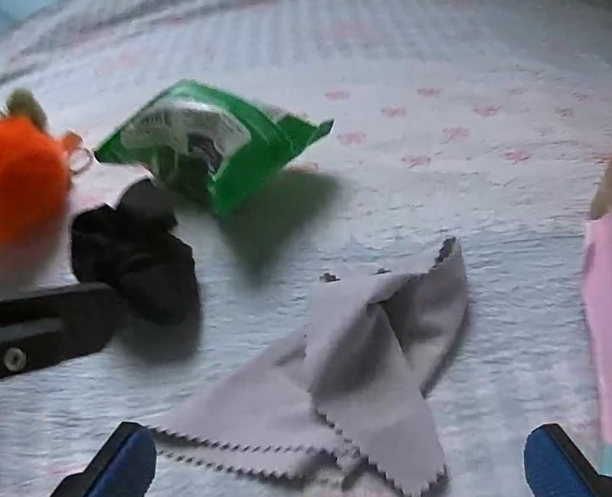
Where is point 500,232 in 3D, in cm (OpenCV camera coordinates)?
(8.9, -0.9, 19.0)

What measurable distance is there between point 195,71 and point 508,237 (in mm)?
250

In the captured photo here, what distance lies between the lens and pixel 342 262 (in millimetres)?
187

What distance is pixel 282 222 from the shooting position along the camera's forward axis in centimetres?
20.4

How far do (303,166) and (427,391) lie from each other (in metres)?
0.13

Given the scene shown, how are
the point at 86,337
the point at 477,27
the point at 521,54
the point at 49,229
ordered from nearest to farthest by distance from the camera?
the point at 86,337, the point at 49,229, the point at 521,54, the point at 477,27

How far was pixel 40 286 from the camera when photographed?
0.631ft

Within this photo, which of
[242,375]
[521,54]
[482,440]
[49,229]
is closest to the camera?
[482,440]

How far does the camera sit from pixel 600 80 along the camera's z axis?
0.28 metres

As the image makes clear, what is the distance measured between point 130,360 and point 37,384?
4.7 cm

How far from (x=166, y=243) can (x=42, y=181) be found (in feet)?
0.30

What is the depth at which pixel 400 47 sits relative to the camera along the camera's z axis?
0.31 metres

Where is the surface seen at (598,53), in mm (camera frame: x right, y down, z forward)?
(262, -191, 315)

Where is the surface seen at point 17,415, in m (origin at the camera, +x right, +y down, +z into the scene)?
(-0.124, 0.066, 0.149)

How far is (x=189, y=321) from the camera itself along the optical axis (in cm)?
17.5

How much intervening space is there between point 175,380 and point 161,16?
0.39 metres

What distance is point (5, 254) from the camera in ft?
0.68

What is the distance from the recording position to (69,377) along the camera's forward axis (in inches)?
6.32

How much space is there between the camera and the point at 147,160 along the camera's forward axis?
21.9 centimetres

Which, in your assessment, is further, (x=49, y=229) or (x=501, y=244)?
(x=49, y=229)

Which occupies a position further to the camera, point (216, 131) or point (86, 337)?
point (216, 131)

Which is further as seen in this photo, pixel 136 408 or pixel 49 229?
pixel 49 229

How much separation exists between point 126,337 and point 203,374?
4.0 cm
